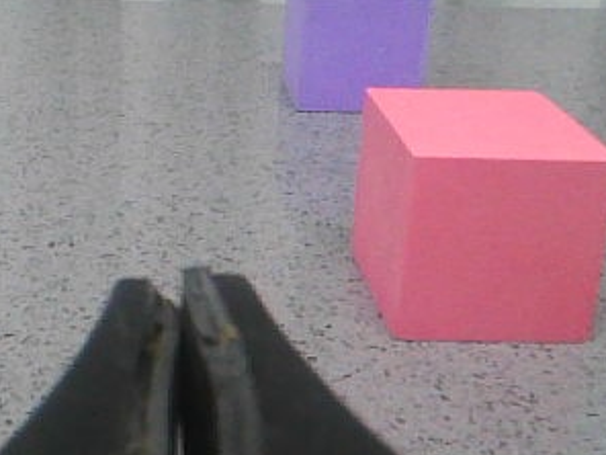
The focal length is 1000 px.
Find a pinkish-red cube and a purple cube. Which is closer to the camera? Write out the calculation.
Pinkish-red cube: at (486, 191), depth ≈ 28.9 cm
Purple cube: at (359, 25), depth ≈ 48.3 cm
Compare the depths: 28.9 < 48.3
Answer: pinkish-red cube
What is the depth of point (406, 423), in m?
0.27
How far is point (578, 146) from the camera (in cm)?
29.5
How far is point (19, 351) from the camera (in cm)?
29.3
